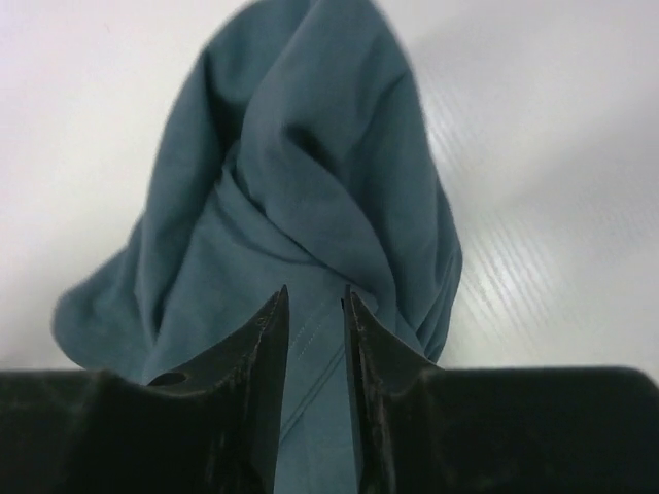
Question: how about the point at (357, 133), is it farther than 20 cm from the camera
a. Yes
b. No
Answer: b.

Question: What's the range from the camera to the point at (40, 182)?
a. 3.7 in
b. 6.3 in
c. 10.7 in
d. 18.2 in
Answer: c.

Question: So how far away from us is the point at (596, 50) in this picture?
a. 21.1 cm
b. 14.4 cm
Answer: a.

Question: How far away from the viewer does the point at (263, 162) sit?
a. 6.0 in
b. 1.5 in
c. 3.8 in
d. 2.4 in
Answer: a.

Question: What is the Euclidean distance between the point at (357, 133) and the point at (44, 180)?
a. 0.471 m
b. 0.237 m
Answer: b.

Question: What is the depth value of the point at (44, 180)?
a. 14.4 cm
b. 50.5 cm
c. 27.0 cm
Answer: c.

